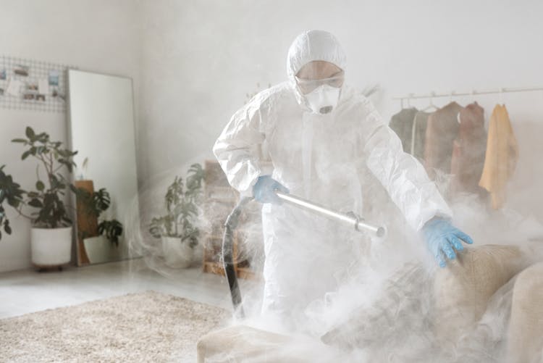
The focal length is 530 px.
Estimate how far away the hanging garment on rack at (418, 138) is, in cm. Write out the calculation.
Endpoints: (422, 110), (415, 157)
Physical size ≈ 28.0 cm
Size in the image = sqrt((422 - 415)^2 + (157 - 110)^2) = 48 px
Depth = focal length * physical size / size in the image = 530 * 28.0 / 48 = 309.2 cm
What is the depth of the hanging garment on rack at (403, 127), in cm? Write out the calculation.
Endpoints: (414, 107), (407, 152)
Physical size ≈ 27.4 cm
Size in the image = sqrt((414 - 407)^2 + (152 - 107)^2) = 46 px
Depth = focal length * physical size / size in the image = 530 * 27.4 / 46 = 315.7 cm
